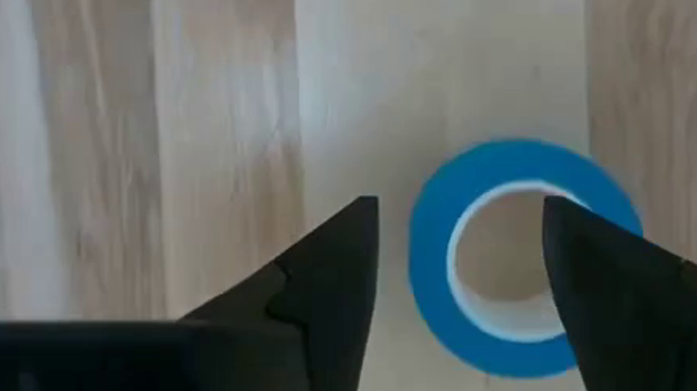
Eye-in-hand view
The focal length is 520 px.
What is the projected distance from the fingertips to the blue tape roll at (503,167) along the approach direction?
2.7 centimetres.
Which way is the blue tape roll at (503,167), left or right of the gripper jaws?
Right.
